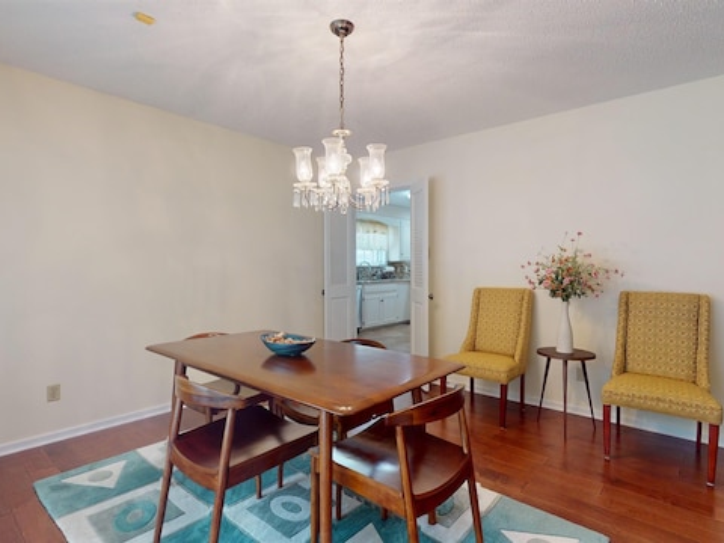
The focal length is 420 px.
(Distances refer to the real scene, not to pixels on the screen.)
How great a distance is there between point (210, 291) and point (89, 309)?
0.91 meters

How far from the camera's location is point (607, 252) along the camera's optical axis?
3.14 metres

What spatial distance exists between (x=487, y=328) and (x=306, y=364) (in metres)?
2.06

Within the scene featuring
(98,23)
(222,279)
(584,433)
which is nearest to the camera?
(98,23)

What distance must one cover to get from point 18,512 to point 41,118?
2303 mm

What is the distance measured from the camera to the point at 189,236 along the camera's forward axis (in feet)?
11.4

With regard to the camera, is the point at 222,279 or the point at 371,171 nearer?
the point at 371,171

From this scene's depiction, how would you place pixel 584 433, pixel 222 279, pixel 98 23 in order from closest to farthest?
pixel 98 23 → pixel 584 433 → pixel 222 279

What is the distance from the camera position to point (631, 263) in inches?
120

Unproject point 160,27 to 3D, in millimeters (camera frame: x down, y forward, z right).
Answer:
(-1248, 2147, -1032)

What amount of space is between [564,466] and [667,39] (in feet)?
8.00

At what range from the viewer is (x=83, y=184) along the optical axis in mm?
2906

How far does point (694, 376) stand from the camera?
2.62 meters

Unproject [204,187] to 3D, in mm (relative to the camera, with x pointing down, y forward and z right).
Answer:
(-714, 3574, -1345)

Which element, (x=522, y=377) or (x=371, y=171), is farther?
(x=522, y=377)

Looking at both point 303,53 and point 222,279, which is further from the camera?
point 222,279

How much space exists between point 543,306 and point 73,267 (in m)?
3.55

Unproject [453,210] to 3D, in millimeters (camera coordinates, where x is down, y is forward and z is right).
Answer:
(-578, 3963, 864)

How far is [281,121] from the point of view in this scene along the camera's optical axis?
3.49 meters

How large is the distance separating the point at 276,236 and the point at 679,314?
3310 mm

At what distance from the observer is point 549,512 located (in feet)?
6.61

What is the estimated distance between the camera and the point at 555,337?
3375 mm

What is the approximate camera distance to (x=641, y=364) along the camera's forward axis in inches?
111
